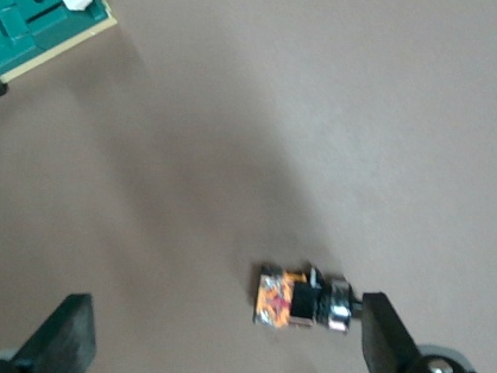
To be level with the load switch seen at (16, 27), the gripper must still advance 17 cm.
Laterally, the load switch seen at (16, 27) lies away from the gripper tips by 15 cm to the left.
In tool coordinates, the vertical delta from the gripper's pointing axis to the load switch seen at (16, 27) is 12 cm up.
